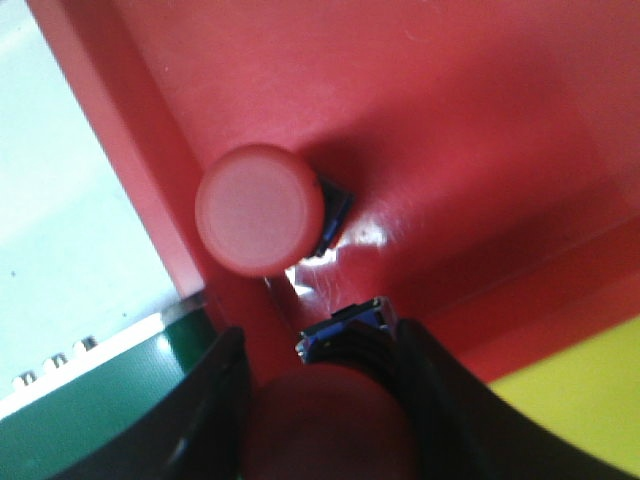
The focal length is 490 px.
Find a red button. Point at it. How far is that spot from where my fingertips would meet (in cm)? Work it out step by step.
Where the fingertips would meet: at (329, 363), depth ≈ 11.7 cm
Red button: at (258, 200), depth ≈ 14.1 cm
Ahead = object depth − fingertip depth = 14.1 − 11.7 = 2.4 cm
Right of the fingertips ≈ -2.0 cm
Down from the fingertips ≈ -4.0 cm
Total distance = √(ahead² + right² + down²) = √(2.4² + (-2.0)² + (-4.0)²) = 5.1 cm
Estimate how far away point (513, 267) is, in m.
0.200
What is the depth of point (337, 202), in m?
0.192
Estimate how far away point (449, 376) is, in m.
0.087
